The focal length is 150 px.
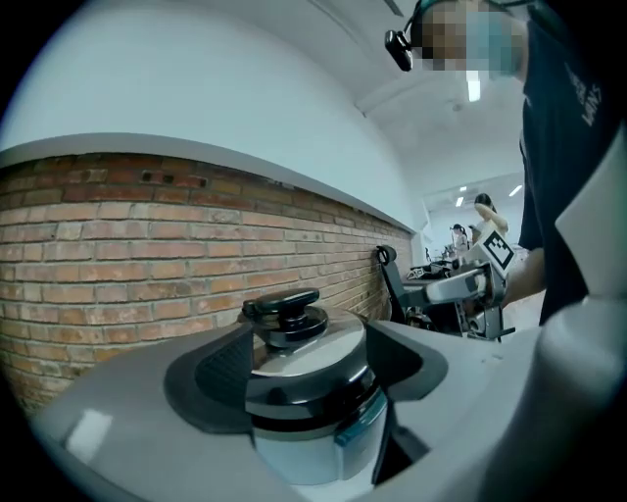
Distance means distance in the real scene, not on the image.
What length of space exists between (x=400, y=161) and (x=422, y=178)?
21.77 inches

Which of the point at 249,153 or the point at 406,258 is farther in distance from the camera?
the point at 406,258

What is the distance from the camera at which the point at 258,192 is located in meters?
0.556

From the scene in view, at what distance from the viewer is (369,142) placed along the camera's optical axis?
4.085 feet

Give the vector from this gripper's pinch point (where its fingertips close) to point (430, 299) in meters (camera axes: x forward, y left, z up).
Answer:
(0.030, -0.128, -0.002)

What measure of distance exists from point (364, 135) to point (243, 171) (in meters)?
1.315

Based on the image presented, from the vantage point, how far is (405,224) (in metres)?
1.667

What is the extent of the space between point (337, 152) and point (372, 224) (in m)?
0.724

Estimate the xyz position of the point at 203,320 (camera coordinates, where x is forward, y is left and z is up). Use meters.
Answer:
(0.373, 0.340, -0.213)

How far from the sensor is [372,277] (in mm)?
1137

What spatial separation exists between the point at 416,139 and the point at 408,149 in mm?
304

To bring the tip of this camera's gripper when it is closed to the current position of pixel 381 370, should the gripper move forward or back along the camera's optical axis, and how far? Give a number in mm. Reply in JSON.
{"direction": "back", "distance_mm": 48}

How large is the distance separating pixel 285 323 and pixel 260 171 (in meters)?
0.527

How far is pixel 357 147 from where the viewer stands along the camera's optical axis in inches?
38.49

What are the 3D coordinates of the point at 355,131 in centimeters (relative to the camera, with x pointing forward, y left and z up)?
(102.7, -35.9, 101.5)

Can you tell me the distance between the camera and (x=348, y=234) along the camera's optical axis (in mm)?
959

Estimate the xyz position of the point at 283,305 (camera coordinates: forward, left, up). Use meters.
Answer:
(0.172, 0.035, -0.066)

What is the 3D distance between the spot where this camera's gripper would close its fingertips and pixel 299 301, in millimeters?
79

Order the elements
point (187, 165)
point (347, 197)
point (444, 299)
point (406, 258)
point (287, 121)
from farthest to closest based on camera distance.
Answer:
point (406, 258), point (347, 197), point (287, 121), point (187, 165), point (444, 299)

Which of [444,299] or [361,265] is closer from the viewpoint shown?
[444,299]

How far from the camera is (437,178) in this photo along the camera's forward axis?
6.799ft

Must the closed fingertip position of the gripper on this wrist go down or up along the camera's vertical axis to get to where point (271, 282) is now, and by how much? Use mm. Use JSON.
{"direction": "down", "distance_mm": 69}

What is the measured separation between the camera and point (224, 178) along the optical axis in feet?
1.527

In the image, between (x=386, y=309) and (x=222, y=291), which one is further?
(x=386, y=309)

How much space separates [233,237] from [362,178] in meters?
0.898

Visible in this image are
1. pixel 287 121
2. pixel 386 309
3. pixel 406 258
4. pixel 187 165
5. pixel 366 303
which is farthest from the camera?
pixel 406 258

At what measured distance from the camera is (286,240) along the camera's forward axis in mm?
626
